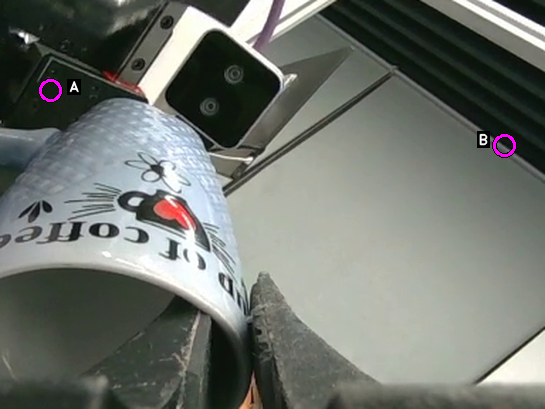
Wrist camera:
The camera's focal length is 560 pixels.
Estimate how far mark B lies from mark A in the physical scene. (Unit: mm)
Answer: 2482
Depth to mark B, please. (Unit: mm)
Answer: 2426
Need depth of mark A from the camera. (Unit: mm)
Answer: 196
